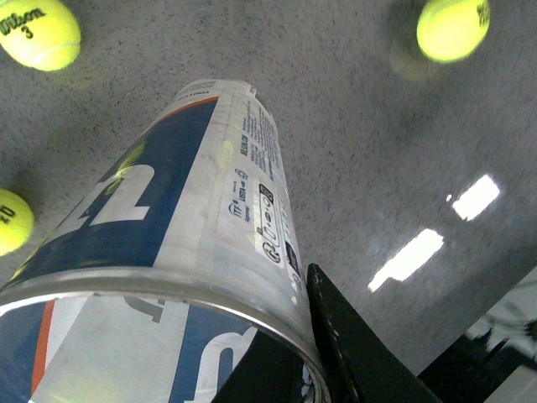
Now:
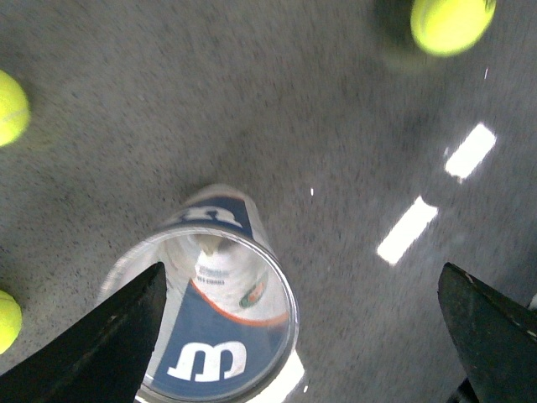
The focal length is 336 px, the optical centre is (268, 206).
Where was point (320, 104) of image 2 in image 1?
[329, 88]
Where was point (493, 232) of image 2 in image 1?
[468, 231]
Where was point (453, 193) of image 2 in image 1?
[436, 189]
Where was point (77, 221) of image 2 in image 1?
[99, 151]
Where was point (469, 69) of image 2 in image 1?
[464, 82]
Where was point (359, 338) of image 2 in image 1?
hidden
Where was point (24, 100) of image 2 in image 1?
[78, 34]
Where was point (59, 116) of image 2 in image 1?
[103, 58]
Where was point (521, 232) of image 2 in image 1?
[494, 236]
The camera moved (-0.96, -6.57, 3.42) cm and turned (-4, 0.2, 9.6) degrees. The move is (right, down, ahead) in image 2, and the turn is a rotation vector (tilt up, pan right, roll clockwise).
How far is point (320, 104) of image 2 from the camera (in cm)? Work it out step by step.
In image 1: (329, 88)
Lens distortion: small
Without the rotation = (329, 88) rotated by (4, -0.2, -9.6) degrees = (306, 52)
Shift in y = 52 - 104 = -52 px
Pixels from centre = 52 - 206 = -154 px
Depth = (focal length · move down - pixels from centre · move ahead) / shift = (336 · (-6.57) - (-154) · 3.42) / (-52) = (-2207.52 - (-526.68)) / (-52) = -1680.84 / (-52) = 32.3 cm
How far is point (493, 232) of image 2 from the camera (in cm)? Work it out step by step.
In image 1: (468, 231)
Lens distortion: small
Without the rotation = (468, 231) rotated by (4, -0.2, -9.6) degrees = (466, 174)
Shift in y = 174 - 232 = -58 px
Pixels from centre = 174 - 206 = -32 px
Depth = (focal length · move down - pixels from centre · move ahead) / shift = (336 · (-6.57) - (-32) · 3.42) / (-58) = (-2207.52 - (-109.44)) / (-58) = -2098.08 / (-58) = 36.2 cm
